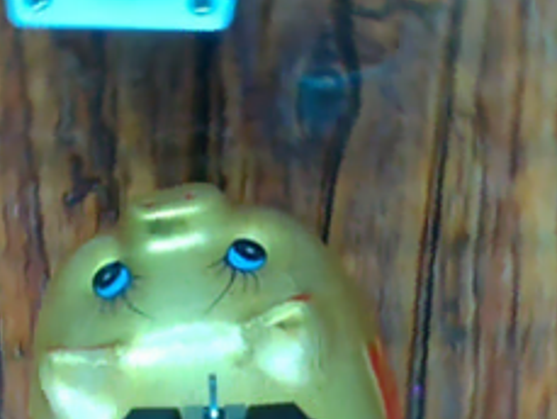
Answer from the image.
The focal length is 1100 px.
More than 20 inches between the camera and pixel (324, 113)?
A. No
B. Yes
A. No
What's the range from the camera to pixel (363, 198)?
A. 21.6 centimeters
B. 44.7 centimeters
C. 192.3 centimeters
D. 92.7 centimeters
B. 44.7 centimeters
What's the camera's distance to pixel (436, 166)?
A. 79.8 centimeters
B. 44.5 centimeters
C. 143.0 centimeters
B. 44.5 centimeters
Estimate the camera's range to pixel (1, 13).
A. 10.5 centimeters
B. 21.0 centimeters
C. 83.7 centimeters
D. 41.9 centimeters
D. 41.9 centimeters
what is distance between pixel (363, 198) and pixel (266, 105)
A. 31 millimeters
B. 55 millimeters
B. 55 millimeters
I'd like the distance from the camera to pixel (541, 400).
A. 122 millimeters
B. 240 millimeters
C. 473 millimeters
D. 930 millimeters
C. 473 millimeters
